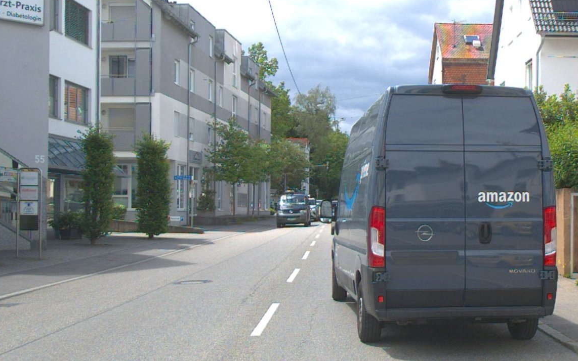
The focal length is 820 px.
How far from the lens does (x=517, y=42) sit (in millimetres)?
33290

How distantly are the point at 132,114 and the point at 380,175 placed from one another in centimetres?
4060

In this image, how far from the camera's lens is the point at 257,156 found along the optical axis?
53.1 meters

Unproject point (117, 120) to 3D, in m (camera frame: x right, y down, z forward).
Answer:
(-9.64, -3.25, 47.56)

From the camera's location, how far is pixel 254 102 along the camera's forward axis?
7016 centimetres

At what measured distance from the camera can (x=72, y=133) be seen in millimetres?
34111

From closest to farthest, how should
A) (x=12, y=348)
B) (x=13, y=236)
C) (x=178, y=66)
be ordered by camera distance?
1. (x=12, y=348)
2. (x=13, y=236)
3. (x=178, y=66)

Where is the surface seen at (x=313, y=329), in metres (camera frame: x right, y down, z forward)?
(0.30, 1.75, 10.00)

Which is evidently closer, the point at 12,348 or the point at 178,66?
the point at 12,348

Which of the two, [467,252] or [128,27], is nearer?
[467,252]

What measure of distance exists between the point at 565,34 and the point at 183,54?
2689 centimetres

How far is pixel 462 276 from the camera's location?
26.4 feet

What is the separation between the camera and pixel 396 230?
806 centimetres

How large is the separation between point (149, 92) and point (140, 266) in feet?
86.7

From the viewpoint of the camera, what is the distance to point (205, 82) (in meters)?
54.8

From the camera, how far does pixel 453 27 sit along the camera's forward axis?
197 ft

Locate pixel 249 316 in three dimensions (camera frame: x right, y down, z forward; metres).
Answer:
(-0.53, 1.75, 11.14)

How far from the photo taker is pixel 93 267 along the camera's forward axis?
1991 centimetres

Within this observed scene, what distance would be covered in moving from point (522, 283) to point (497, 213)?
2.38 feet

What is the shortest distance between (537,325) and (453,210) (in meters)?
1.72

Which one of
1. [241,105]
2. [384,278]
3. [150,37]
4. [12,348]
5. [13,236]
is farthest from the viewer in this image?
[241,105]

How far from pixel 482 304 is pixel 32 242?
58.7 feet

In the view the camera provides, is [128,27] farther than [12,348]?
Yes
